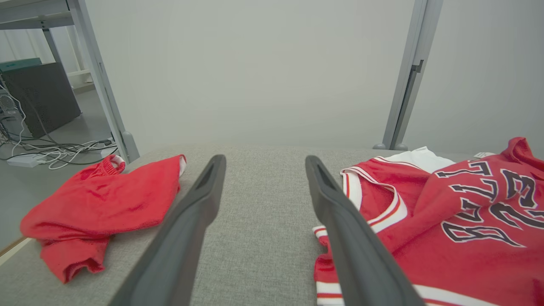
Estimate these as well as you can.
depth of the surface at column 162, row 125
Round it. 79 cm or so.
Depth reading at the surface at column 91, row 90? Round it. I'd say 251 cm.
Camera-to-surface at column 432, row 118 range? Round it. Looks like 63 cm.
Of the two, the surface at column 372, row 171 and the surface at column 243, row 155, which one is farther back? My answer is the surface at column 243, row 155.
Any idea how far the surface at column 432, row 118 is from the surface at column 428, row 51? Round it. I'd say 20 cm.
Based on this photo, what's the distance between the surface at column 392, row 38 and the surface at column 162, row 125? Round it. Approximately 80 cm.
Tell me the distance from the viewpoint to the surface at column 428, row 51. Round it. I'd say 55 cm.
